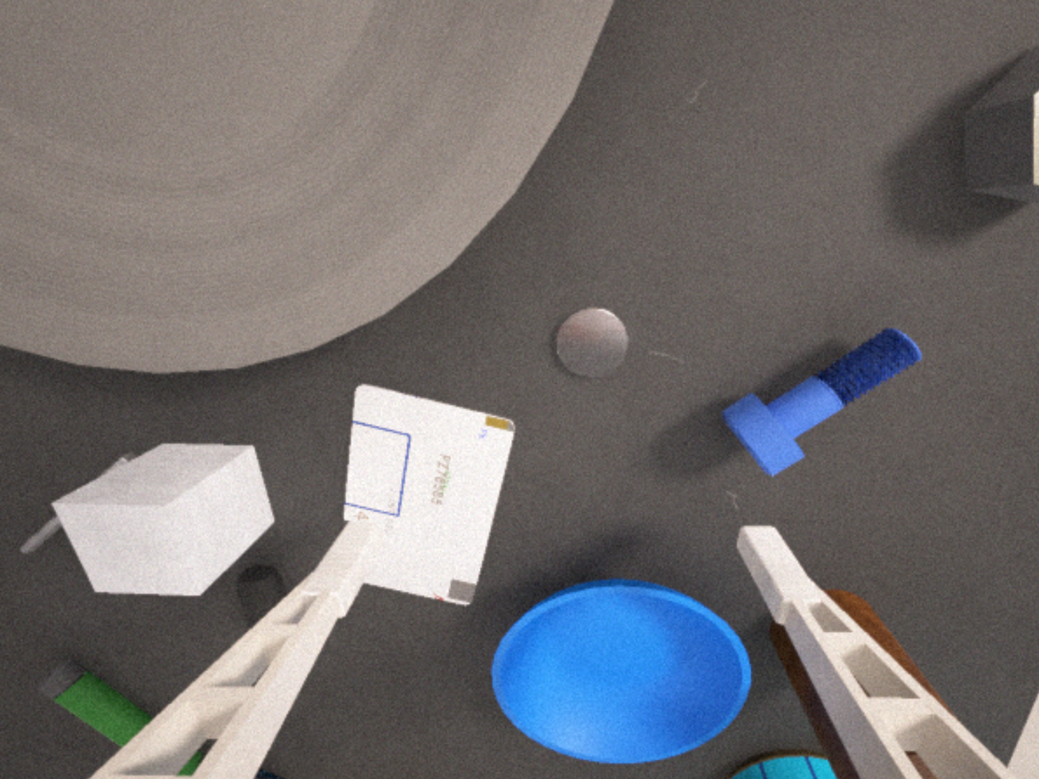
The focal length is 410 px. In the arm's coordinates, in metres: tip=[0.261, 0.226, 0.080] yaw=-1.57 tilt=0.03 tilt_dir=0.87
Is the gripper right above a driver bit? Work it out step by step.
Driver bit: pixel (55, 523)
Going straight down, the gripper lands at: (562, 480)
Error right in the picture ≈ -0.193 m
Error up in the picture ≈ -0.023 m
Picture right, in the arm's axes = (cos(yaw), sin(yaw)) = (cos(-1.57), sin(-1.57)) = (0.001, -1.000)
Picture up, in the arm's axes = (-sin(yaw), cos(yaw)) = (1.000, 0.001)
Move = error right · picture right + error up · picture up = -0.193 · (0.001, -1.000) + (-0.023) · (1.000, 0.001) = (-0.023, 0.193) m
Goal = tip + move = (0.261, 0.226) + (-0.023, 0.193) = (0.238, 0.419) m
Length of the move = √((-0.023)² + 0.193²) = 0.194 m
Lined up (within 0.02 m)? 0.194 ≥ 0.02, so no
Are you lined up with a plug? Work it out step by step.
Plug: pixel (259, 592)
Going straight down, the gripper lands at: (562, 480)
Error right in the picture ≈ -0.115 m
Error up in the picture ≈ -0.047 m
Picture right, in the arm's axes = (cos(yaw), sin(yaw)) = (cos(-1.57), sin(-1.57)) = (0.001, -1.000)
Picture up, in the arm's axes = (-sin(yaw), cos(yaw)) = (1.000, 0.001)
Move = error right · picture right + error up · picture up = -0.115 · (0.001, -1.000) + (-0.047) · (1.000, 0.001) = (-0.047, 0.115) m
Goal = tip + move = (0.261, 0.226) + (-0.047, 0.115) = (0.214, 0.341) m
Length of the move = √((-0.047)² + 0.115²) = 0.124 m
Lined up (within 0.02 m)? 0.124 ≥ 0.02, so no
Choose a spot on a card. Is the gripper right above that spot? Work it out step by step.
Card: pixel (425, 489)
Going straight down, the gripper lands at: (562, 480)
Error right in the picture ≈ -0.050 m
Error up in the picture ≈ -0.005 m
Picture right, in the arm's axes = (cos(yaw), sin(yaw)) = (cos(-1.57), sin(-1.57)) = (0.001, -1.000)
Picture up, in the arm's axes = (-sin(yaw), cos(yaw)) = (1.000, 0.001)
Move = error right · picture right + error up · picture up = -0.050 · (0.001, -1.000) + (-0.005) · (1.000, 0.001) = (-0.005, 0.050) m
Goal = tip + move = (0.261, 0.226) + (-0.005, 0.050) = (0.256, 0.276) m
Length of the move = √((-0.005)² + 0.050²) = 0.050 m
Lined up (within 0.02 m)? 0.050 ≥ 0.02, so no
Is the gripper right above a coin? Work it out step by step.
Coin: pixel (591, 343)
Going straight down, the gripper lands at: (562, 480)
Error right in the picture ≈ 0.008 m
Error up in the picture ≈ 0.052 m
Picture right, in the arm's axes = (cos(yaw), sin(yaw)) = (cos(-1.57), sin(-1.57)) = (0.001, -1.000)
Picture up, in the arm's axes = (-sin(yaw), cos(yaw)) = (1.000, 0.001)
Move = error right · picture right + error up · picture up = 0.008 · (0.001, -1.000) + 0.052 · (1.000, 0.001) = (0.052, -0.008) m
Goal = tip + move = (0.261, 0.226) + (0.052, -0.008) = (0.313, 0.218) m
Length of the move = √(0.052² + (-0.008)²) = 0.053 m
Lined up (within 0.02 m)? 0.053 ≥ 0.02, so no
